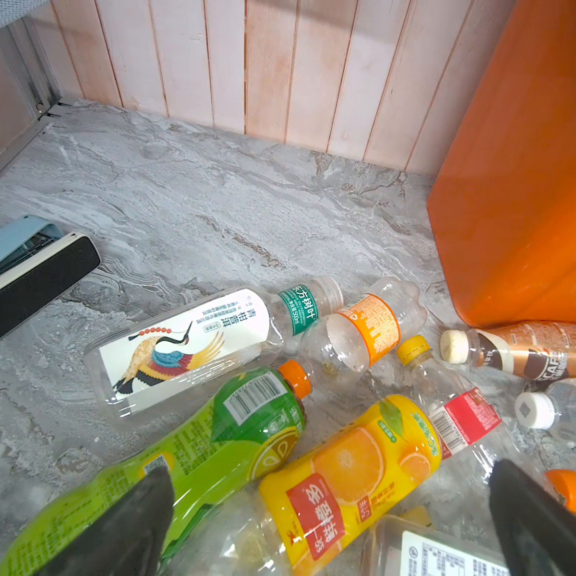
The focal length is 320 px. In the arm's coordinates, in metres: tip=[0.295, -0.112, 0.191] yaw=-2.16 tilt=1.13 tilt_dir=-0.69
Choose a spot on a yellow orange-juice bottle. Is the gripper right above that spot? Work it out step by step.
Yellow orange-juice bottle: pixel (281, 529)
Where the gripper would land: (287, 523)
Error right in the image ≈ -0.004 m
Error up in the image ≈ -0.003 m
Image right, in the arm's axes = (cos(yaw), sin(yaw)) = (cos(-2.16), sin(-2.16)) = (-0.556, -0.831)
Image up, in the arm's axes = (-sin(yaw), cos(yaw)) = (0.831, -0.556)
Move = error right × image right + error up × image up = -0.004 × (-0.556, -0.831) + (-0.003) × (0.831, -0.556) = (0.000, 0.005) m
Goal = tip + move = (0.295, -0.112) + (0.000, 0.005) = (0.295, -0.107) m
Distance to move = √(0.000² + 0.005²) = 0.005 m
Lined up (within 0.02 m)? 0.005 < 0.02, so yes
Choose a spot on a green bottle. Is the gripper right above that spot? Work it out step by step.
Green bottle: pixel (236, 440)
Where the gripper would land: (287, 523)
Error right in the image ≈ -0.035 m
Error up in the image ≈ 0.040 m
Image right, in the arm's axes = (cos(yaw), sin(yaw)) = (cos(-2.16), sin(-2.16)) = (-0.556, -0.831)
Image up, in the arm's axes = (-sin(yaw), cos(yaw)) = (0.831, -0.556)
Move = error right × image right + error up × image up = -0.035 × (-0.556, -0.831) + 0.040 × (0.831, -0.556) = (0.053, 0.007) m
Goal = tip + move = (0.295, -0.112) + (0.053, 0.007) = (0.348, -0.105) m
Distance to move = √(0.053² + 0.007²) = 0.053 m
Lined up (within 0.02 m)? 0.053 ≥ 0.02, so no
